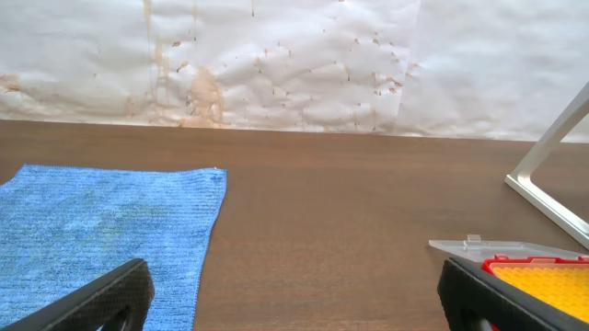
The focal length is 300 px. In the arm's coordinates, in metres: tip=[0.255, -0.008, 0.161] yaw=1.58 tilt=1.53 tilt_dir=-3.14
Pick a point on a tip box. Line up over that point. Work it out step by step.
Tip box: at (542, 276)
Spot straight below the gripper: below the picture
Offset right in the picture ≈ 0.231 m
Offset up in the picture ≈ 0.132 m
Picture right, in the arm's axes = (cos(yaw), sin(yaw)) = (cos(1.58), sin(1.58)) = (-0.009, 1.000)
Picture up, in the arm's axes = (-sin(yaw), cos(yaw)) = (-1.000, -0.009)
Move = offset right * picture right + offset up * picture up = 0.231 * (-0.009, 1.000) + 0.132 * (-1.000, -0.009) = (-0.134, 0.230) m
New position = tip + move = (0.255, -0.008) + (-0.134, 0.230) = (0.121, 0.222) m
Distance to move = sqrt((-0.134)^2 + 0.230^2) = 0.266 m
Already lined up (within 0.02 m)? 0.266 >= 0.02, so no
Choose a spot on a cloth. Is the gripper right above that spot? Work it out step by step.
Cloth: at (101, 231)
Spot straight below the gripper: below the picture
Offset right in the picture ≈ -0.211 m
Offset up in the picture ≈ 0.177 m
Picture right, in the arm's axes = (cos(yaw), sin(yaw)) = (cos(1.58), sin(1.58)) = (-0.009, 1.000)
Picture up, in the arm's axes = (-sin(yaw), cos(yaw)) = (-1.000, -0.009)
Move = offset right * picture right + offset up * picture up = -0.211 * (-0.009, 1.000) + 0.177 * (-1.000, -0.009) = (-0.175, -0.213) m
New position = tip + move = (0.255, -0.008) + (-0.175, -0.213) = (0.080, -0.221) m
Distance to move = sqrt((-0.175)^2 + (-0.213)^2) = 0.276 m
Lined up (within 0.02 m)? 0.276 >= 0.02, so no
